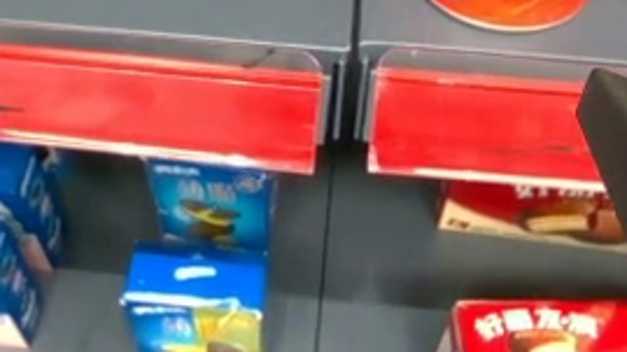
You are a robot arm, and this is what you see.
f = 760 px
> Is the spot at pixel (x=572, y=248) or the spot at pixel (x=208, y=80) the nearer one?
spot at pixel (x=208, y=80)
> Is the spot at pixel (x=453, y=108) or the spot at pixel (x=336, y=301) the nearer one?
spot at pixel (x=453, y=108)
> Is the spot at pixel (x=432, y=15) or the spot at pixel (x=234, y=213) the nearer one?
spot at pixel (x=432, y=15)
> What's the z-distance of the spot at pixel (x=80, y=206) from the camera (inches)? Leave out the unit.
25.2
> Not the pixel distance, the real one: how far is the spot at pixel (x=208, y=80) from the spot at pixel (x=432, y=15) (inches)? Leave out the unit.
3.3
